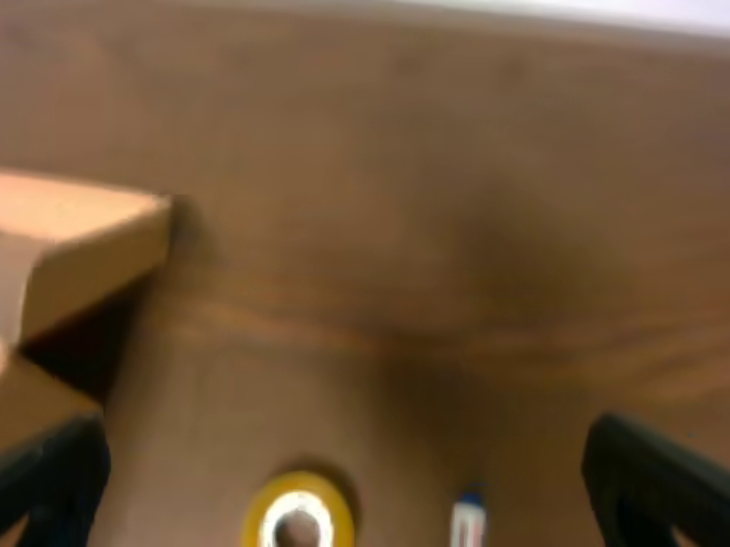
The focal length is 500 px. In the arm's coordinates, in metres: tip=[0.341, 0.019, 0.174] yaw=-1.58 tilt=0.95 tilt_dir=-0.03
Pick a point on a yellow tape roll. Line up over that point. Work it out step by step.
Yellow tape roll: pixel (297, 491)
Where the gripper would land: (333, 512)
Gap right in the image ≈ -0.018 m
Gap up in the image ≈ 0.009 m
Image right, in the arm's axes = (cos(yaw), sin(yaw)) = (cos(-1.58), sin(-1.58)) = (-0.009, -1.000)
Image up, in the arm's axes = (-sin(yaw), cos(yaw)) = (1.000, -0.009)
Move = gap right · image right + gap up · image up = -0.018 · (-0.009, -1.000) + 0.009 · (1.000, -0.009) = (0.009, 0.018) m
New position = tip + move = (0.341, 0.019) + (0.009, 0.018) = (0.350, 0.037) m
Length of the move = √(0.009² + 0.018²) = 0.02012 m
Lined up before the move (within 0.02 m)? 0.02012 ≥ 0.02, so no
